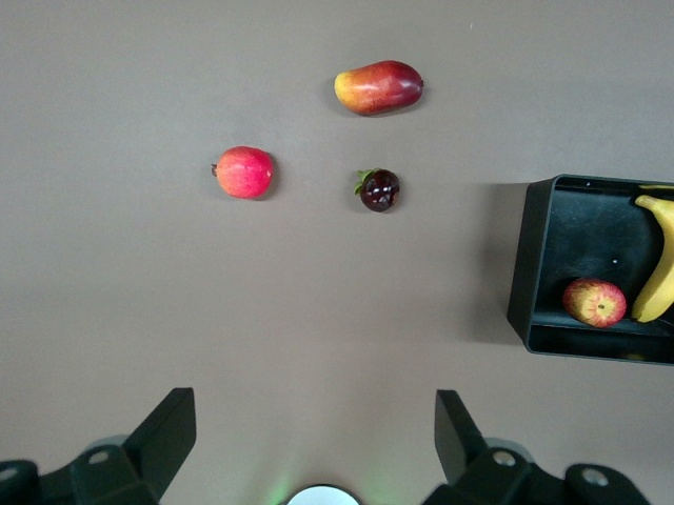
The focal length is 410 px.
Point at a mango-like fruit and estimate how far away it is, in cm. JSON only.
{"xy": [379, 87], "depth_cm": 55.0}
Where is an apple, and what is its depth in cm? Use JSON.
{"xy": [594, 302], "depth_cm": 57.6}
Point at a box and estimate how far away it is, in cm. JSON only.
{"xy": [523, 263], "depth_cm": 59.7}
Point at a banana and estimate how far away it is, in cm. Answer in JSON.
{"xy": [658, 274], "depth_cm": 60.6}
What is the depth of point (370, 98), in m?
0.556
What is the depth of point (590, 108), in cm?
59.3
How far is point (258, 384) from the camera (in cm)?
69.5
